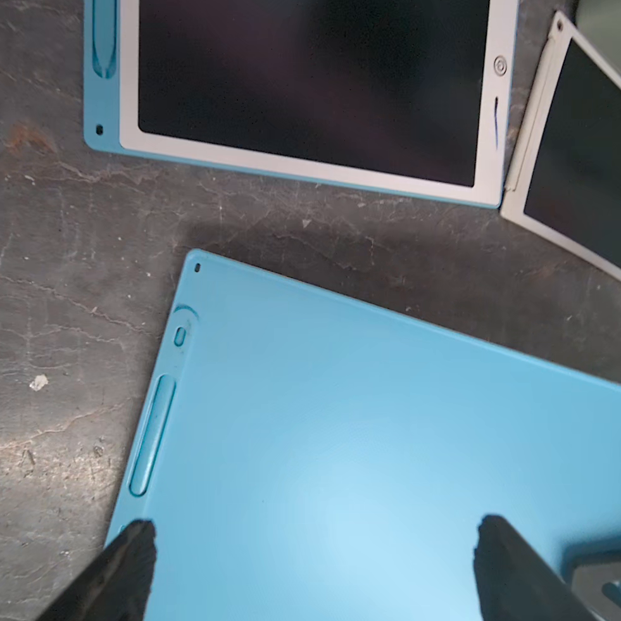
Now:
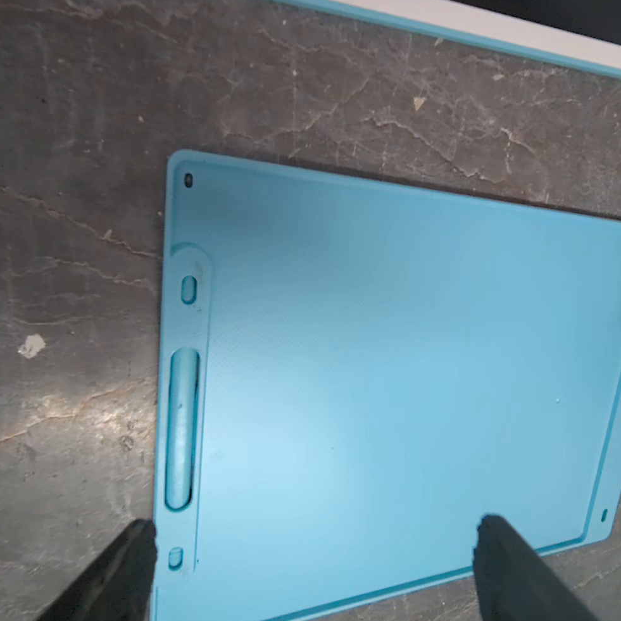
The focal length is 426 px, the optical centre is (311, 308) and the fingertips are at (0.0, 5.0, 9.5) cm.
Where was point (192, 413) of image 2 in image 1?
[162, 423]
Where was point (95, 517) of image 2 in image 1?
[73, 505]
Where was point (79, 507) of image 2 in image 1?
[61, 497]
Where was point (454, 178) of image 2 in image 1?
[333, 270]
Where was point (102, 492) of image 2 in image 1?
[78, 487]
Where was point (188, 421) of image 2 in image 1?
[158, 429]
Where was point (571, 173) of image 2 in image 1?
[420, 264]
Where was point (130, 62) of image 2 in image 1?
[115, 206]
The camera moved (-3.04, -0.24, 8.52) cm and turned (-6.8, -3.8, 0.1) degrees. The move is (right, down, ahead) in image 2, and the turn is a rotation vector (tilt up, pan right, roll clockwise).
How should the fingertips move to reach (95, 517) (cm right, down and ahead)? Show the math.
In image 1: (73, 505)
Lens distortion: small
With the camera's turn undone = (73, 505) rotated by (6.8, 3.8, -0.1) degrees = (119, 442)
Parallax in y = 442 - 517 = -75 px
Pixels from centre = 442 - 308 = 134 px
Depth = (focal length × move down - pixels from centre × move ahead) / parallax = (426 × (-0.24) - 134 × 8.52) / (-75) = (-102.24 - 1141.68) / (-75) = -1243.92 / (-75) = 16.6 cm
Right of the camera ≈ -8.5 cm
Down from the camera ≈ 7.6 cm
From the fingertips = (right, down, depth) - fingertips = (-8.5, 7.6, 16.6) - (0.0, 5.0, 9.5) = (-8.5, 2.6, 7.1) cm
Would the fingertips close on that exact spot? no
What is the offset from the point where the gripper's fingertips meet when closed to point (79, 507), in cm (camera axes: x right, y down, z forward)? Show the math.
In image 1: (61, 497)
Lens distortion: small
With the camera's turn undone = (61, 497) rotated by (6.8, 3.8, -0.1) degrees = (107, 434)
Parallax in y = 434 - 507 = -73 px
Pixels from centre = 434 - 308 = 126 px
Depth = (focal length × move down - pixels from centre × move ahead) / parallax = (426 × (-0.24) - 126 × 8.52) / (-73) = (-102.24 - 1073.52) / (-73) = -1175.76 / (-73) = 16.1 cm
Right of the camera ≈ -8.9 cm
Down from the camera ≈ 7.0 cm
From the fingertips = (right, down, depth) - fingertips = (-8.9, 7.0, 16.1) - (0.0, 5.0, 9.5) = (-8.9, 2.0, 6.6) cm
Would the fingertips close on that exact spot? no
